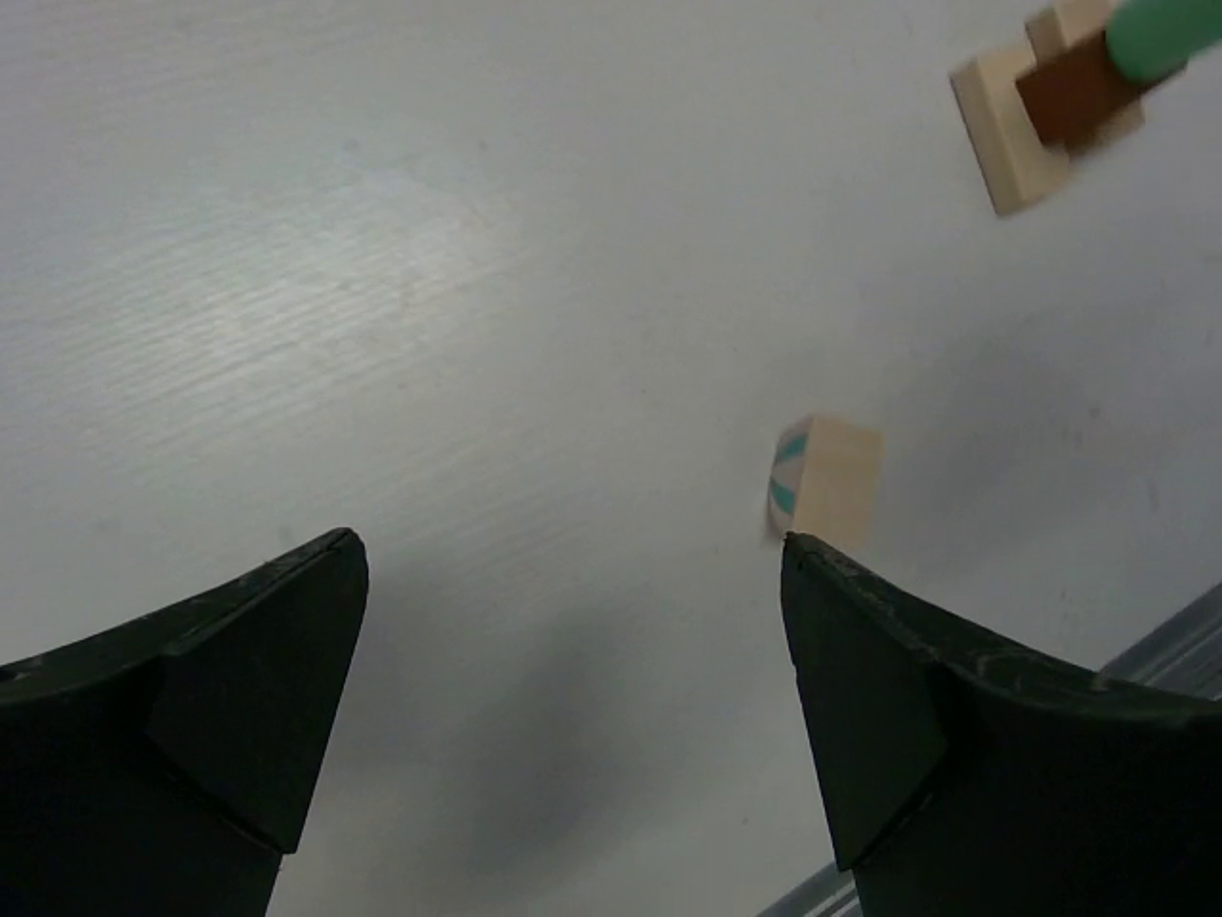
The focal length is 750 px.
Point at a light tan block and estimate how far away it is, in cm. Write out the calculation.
Pixel: (1020, 167)
Endpoints: (987, 52), (1038, 200)
Size in the image = √((1038 - 987)² + (200 - 52)²) = 157 px
True size ≈ 6.0 cm
Depth = focal length · true size / size in the image = 750 · 6.0 / 157 = 28.7 cm
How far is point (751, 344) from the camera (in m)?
0.272
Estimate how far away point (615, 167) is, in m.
0.255
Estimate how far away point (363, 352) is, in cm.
23.2
